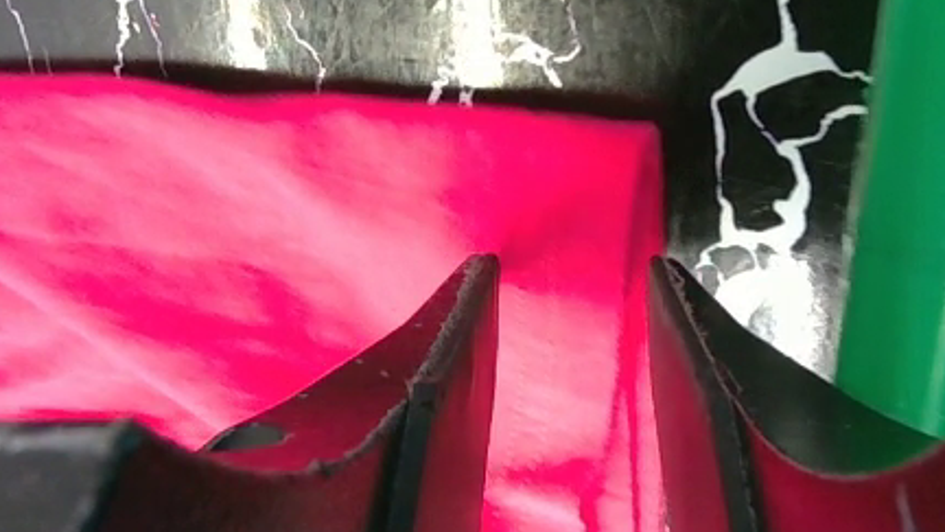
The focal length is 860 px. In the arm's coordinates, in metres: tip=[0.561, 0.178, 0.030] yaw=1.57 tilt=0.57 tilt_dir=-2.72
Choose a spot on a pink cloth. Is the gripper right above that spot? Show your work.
Pink cloth: at (165, 255)
Where the gripper would land: (584, 250)
Gap right in the picture ≈ -0.092 m
Gap up in the picture ≈ -0.011 m
Picture right, in the arm's axes = (cos(yaw), sin(yaw)) = (cos(1.57), sin(1.57)) = (0.001, 1.000)
Picture up, in the arm's axes = (-sin(yaw), cos(yaw)) = (-1.000, 0.001)
Move = gap right × picture right + gap up × picture up = -0.092 × (0.001, 1.000) + (-0.011) × (-1.000, 0.001) = (0.011, -0.092) m
New position = tip + move = (0.561, 0.178) + (0.011, -0.092) = (0.572, 0.086) m
Distance to move = √(0.011² + (-0.092)²) = 0.093 m
Lined up (within 0.02 m)? 0.093 ≥ 0.02, so no
